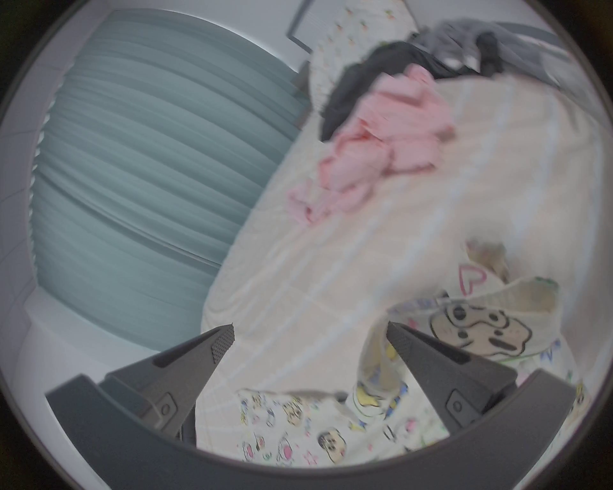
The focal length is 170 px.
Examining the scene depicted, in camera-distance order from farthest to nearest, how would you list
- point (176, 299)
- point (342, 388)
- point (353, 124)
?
point (176, 299), point (353, 124), point (342, 388)

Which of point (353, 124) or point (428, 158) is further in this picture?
point (353, 124)

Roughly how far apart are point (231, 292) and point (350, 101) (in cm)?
75.7

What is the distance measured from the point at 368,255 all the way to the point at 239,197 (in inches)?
47.02

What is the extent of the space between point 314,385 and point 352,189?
0.297m

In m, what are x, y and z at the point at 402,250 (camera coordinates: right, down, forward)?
(0.113, 0.006, 0.175)

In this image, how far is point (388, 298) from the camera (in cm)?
16.8

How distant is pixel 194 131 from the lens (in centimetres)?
86.1

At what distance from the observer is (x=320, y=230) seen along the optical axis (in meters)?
0.323

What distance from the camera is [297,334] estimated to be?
10.22 inches

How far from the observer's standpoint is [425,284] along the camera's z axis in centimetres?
14.1

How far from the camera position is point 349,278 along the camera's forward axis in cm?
22.3

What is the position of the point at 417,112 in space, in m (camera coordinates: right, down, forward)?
(0.140, -0.165, 0.145)

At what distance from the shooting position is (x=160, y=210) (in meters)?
0.974

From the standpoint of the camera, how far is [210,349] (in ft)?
0.211

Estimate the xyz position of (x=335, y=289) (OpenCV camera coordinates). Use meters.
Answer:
(0.044, 0.065, 0.237)

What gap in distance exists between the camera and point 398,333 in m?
0.079

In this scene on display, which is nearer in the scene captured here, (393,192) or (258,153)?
(393,192)

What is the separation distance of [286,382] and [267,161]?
128.6 cm

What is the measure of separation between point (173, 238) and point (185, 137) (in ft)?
2.491

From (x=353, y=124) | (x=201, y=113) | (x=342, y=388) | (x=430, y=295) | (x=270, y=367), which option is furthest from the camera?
(x=201, y=113)

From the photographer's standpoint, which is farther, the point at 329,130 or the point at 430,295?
the point at 329,130

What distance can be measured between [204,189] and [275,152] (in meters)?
0.596
